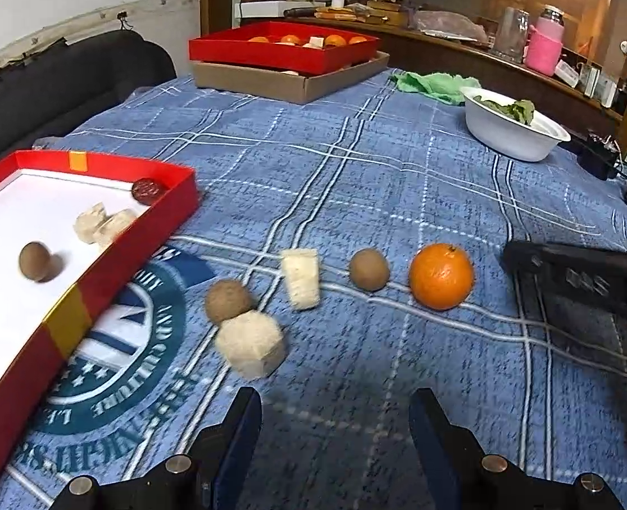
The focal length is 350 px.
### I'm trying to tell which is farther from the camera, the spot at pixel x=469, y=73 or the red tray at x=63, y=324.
the spot at pixel x=469, y=73

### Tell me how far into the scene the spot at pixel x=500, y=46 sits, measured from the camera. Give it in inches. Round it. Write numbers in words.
twenty-seven inches

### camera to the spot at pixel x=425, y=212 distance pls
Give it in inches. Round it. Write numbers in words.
ten inches

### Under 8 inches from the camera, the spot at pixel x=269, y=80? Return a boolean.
false

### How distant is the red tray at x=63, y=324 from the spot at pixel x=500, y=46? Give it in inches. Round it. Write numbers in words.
thirty-nine inches

